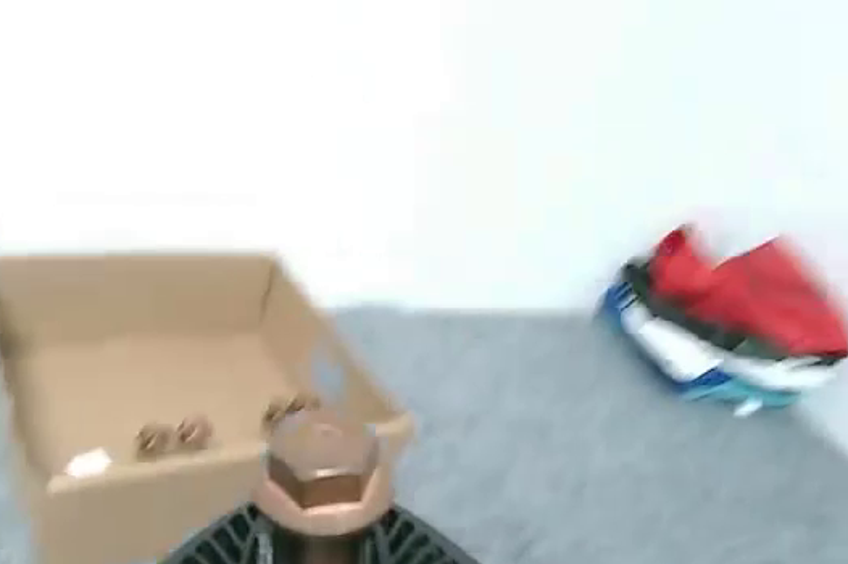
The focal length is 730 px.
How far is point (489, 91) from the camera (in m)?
0.553
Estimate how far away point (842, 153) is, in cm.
67.5
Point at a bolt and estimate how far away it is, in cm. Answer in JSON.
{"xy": [324, 489], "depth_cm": 11.4}
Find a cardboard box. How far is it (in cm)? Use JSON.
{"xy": [113, 344], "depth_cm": 49.0}
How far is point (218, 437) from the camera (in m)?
0.449
